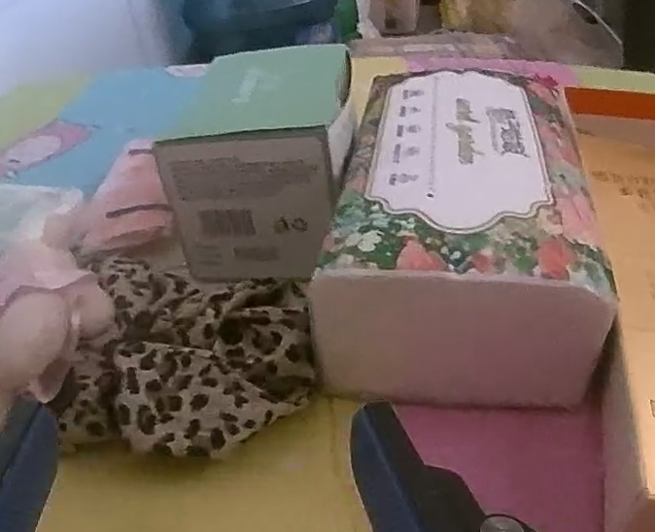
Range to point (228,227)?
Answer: Around 221 mm
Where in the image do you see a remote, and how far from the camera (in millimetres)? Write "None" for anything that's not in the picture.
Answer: None
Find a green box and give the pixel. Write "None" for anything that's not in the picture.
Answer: (261,176)
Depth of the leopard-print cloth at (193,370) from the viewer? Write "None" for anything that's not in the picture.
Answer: Around 177 mm
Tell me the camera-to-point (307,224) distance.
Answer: Around 216 mm
